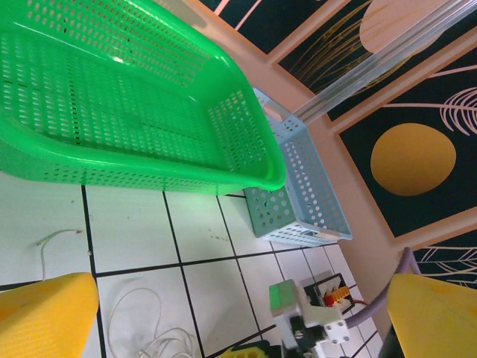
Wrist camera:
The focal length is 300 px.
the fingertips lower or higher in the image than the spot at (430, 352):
Higher.
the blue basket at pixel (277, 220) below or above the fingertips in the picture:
Above.
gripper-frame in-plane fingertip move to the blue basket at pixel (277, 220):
0.058 meters to the right, then 0.179 meters down.
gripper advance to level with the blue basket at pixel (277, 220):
0.304 meters.
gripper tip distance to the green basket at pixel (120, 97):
0.365 meters.
